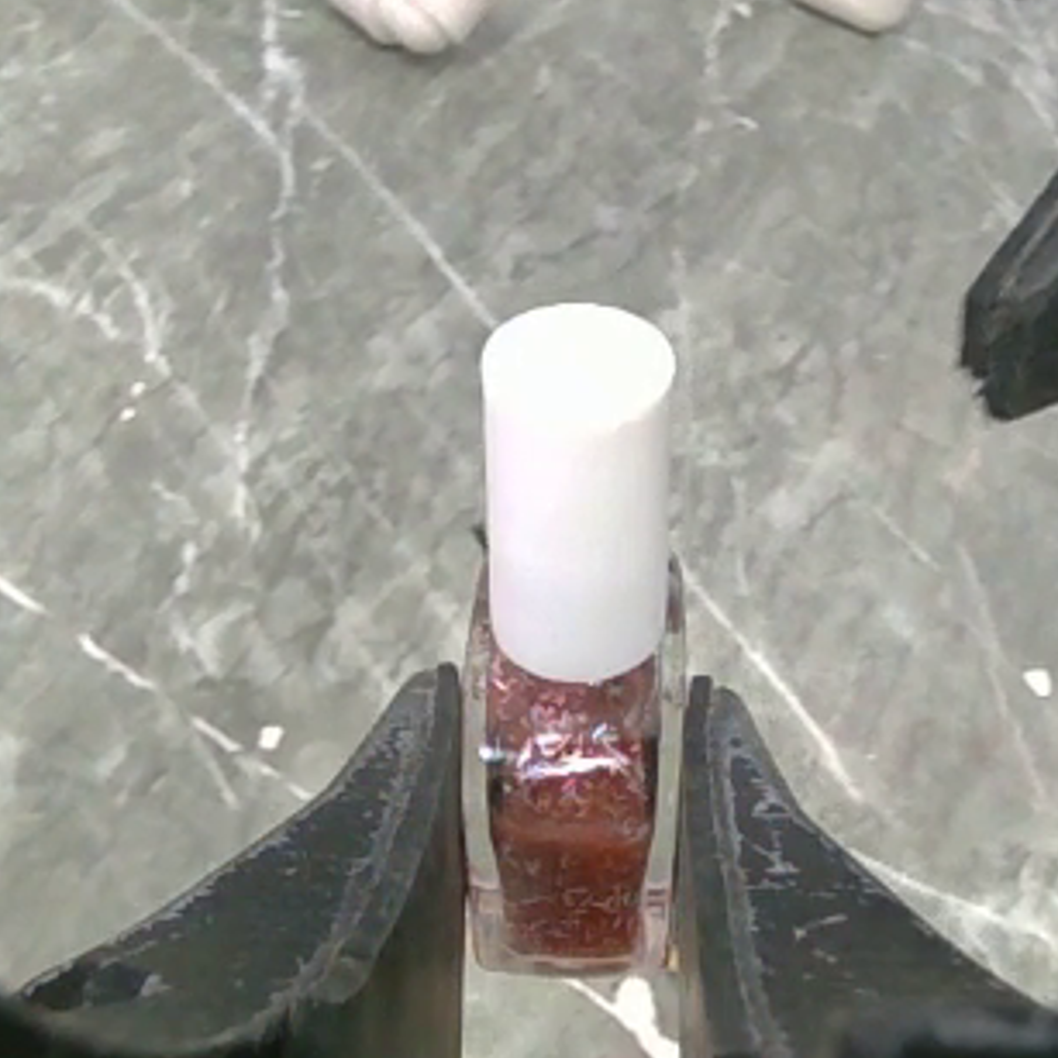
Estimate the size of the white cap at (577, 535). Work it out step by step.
True span ≈ 3.3 cm
Opposite edges: (577, 304), (577, 680)
Span in the image = 680 - 304 = 376 px
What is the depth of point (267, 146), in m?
0.55
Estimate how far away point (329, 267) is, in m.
0.52
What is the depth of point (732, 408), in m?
0.53
